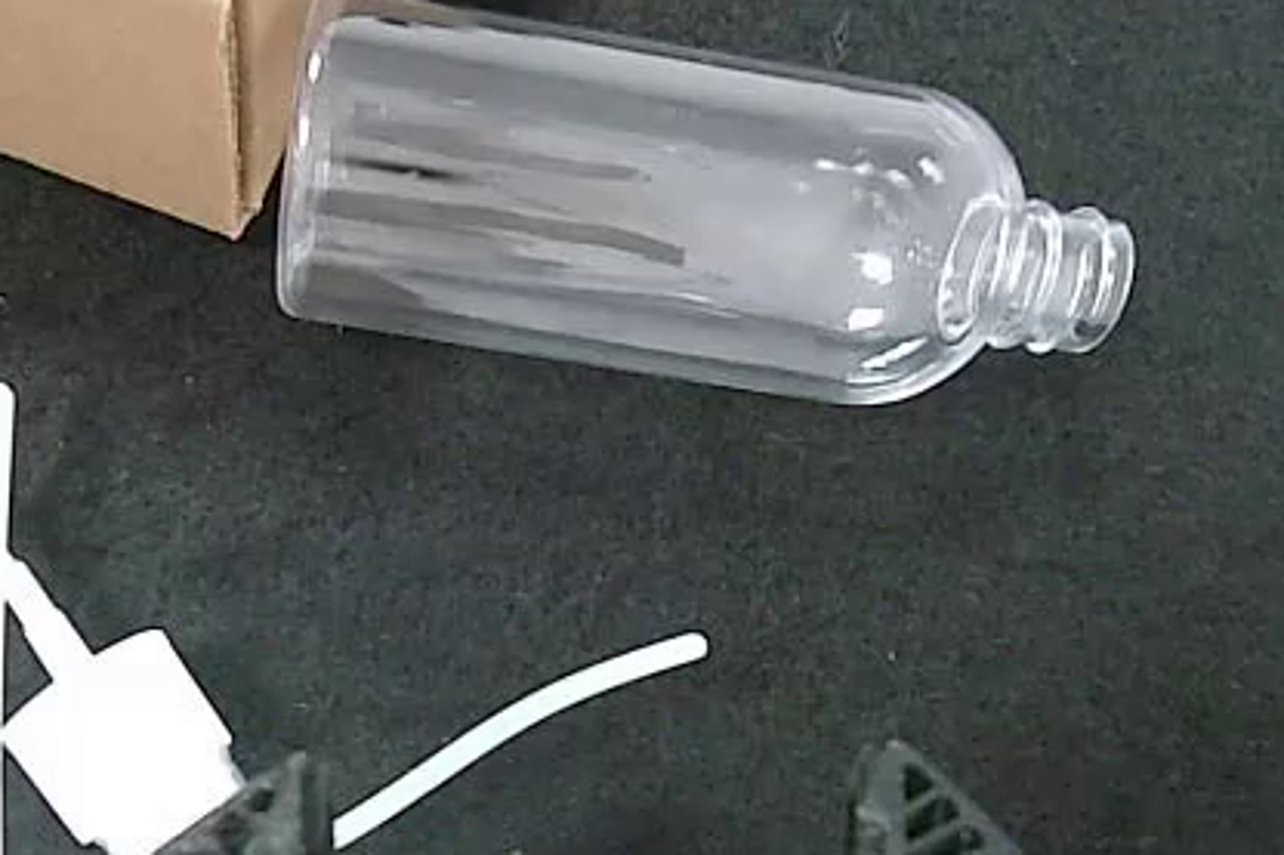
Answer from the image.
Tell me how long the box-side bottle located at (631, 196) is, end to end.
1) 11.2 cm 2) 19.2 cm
1) 11.2 cm
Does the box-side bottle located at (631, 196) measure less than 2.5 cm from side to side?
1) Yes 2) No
2) No
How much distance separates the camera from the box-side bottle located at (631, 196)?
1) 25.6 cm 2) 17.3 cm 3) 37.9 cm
2) 17.3 cm
